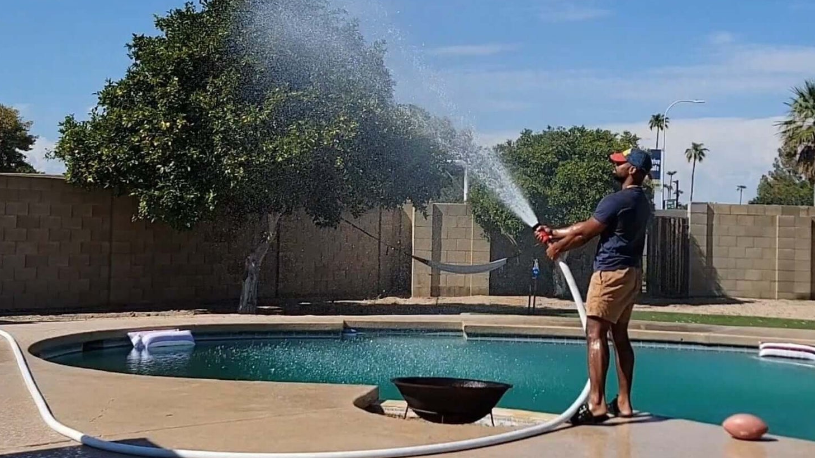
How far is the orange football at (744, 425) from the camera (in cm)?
549.6
